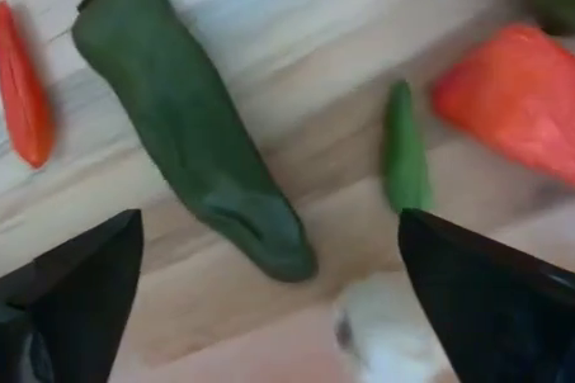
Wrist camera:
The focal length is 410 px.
> Would lifting the dark green pepper located at [185, 135] straight up in the picture leave it on the right side of the image? Return JSON.
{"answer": "no"}
> A cursor meant for the small red chili located at [22, 86] was placed on the small green chili located at [401, 155] by mistake. Which direction, as seen in this photo, corrects it: right or left? Return JSON.
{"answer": "left"}
> If the aim is to nudge the small green chili located at [401, 155] so it ends up nearer the small red chili located at [22, 86], should the gripper contact the small green chili located at [401, 155] on its right or left side from the camera's perspective? Return JSON.
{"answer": "right"}
> If you stood beside the camera facing the same way as the lens, which side is the dark green pepper located at [185, 135] on, left or right? Return JSON.
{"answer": "left"}
> Sweeping upward from the bottom border of the picture, would the small green chili located at [401, 155] be reached before the small red chili located at [22, 86]? Return JSON.
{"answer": "yes"}
